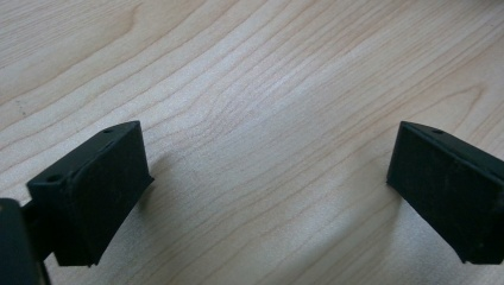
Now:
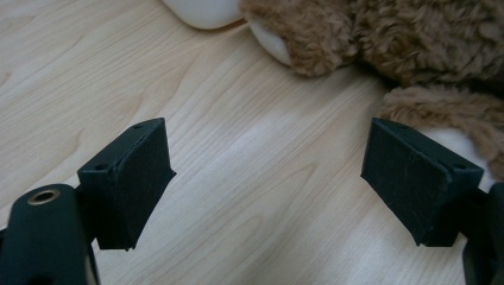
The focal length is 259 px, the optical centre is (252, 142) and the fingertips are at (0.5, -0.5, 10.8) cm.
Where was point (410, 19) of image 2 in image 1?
out of view
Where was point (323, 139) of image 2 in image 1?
[491, 55]
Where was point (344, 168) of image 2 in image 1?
out of view
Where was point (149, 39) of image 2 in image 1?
out of view
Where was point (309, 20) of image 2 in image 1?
out of view
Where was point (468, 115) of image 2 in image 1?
out of view
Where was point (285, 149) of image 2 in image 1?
[435, 61]
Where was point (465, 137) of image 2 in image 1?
out of view
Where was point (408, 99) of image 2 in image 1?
out of view
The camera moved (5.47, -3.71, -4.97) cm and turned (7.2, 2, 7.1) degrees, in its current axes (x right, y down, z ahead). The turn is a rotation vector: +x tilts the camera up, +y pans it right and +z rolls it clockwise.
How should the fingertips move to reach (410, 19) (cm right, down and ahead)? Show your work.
In image 1: out of view, so can't triangulate
Estimated depth ~ 13.9 cm
Right of the camera ~ 8.6 cm
Down from the camera ~ -6.7 cm
From the fingertips = (right, down, depth) - fingertips = (8.6, -6.7, 13.9) - (0.5, -0.5, 10.8) = (8.1, -6.2, 3.1) cm
Between the fingers? no
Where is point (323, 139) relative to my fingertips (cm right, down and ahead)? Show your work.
In image 1: (491, 55)
Lens distortion: small
With the camera's turn undone = (491, 55) rotated by (-7.2, -2, -7.1) degrees = (456, 66)
Disparity in x = 456 - 323 = 133 px
Pixels from centre = 456 - 252 = 204 px
Depth = (focal length * move right - pixels from centre * move ahead) / disparity = (259 * 5.47 - 204 * (-4.97)) / 133 = (1416.73 - (-1013.88)) / 133 = 2430.61 / 133 = 18.3 cm
Right of the camera = (x - centre x) * depth / focal length = (323 - 252) * 18.3 / 259 = 5.0 cm
Down from the camera = (y - centre y) * depth / focal length = (139 - 142) * 18.3 / 259 = -0.2 cm
From the fingertips = (right, down, depth) - fingertips = (5.0, -0.2, 18.3) - (0.5, -0.5, 10.8) = (4.5, 0.3, 7.5) cm
Between the fingers? no
